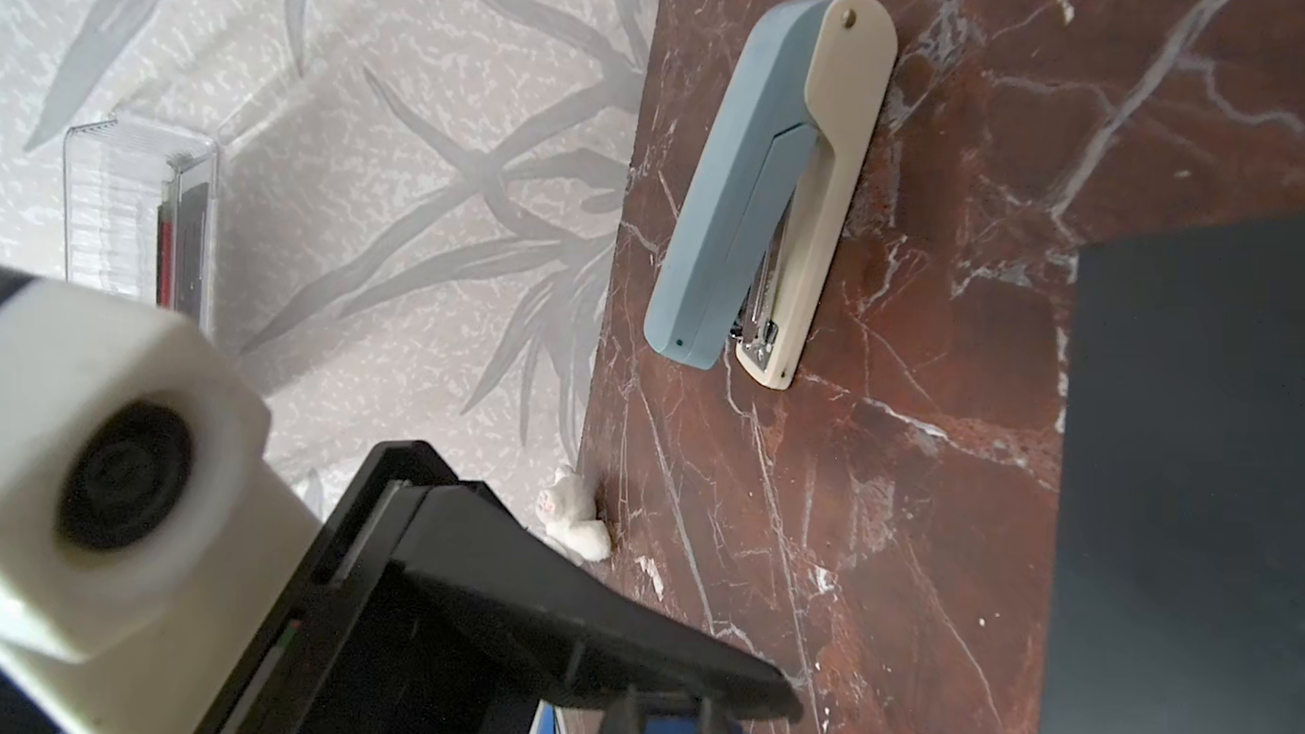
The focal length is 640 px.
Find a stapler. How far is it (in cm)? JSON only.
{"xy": [751, 247], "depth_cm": 26.4}
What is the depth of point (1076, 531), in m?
0.14
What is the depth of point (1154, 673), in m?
0.13
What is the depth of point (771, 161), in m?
0.25
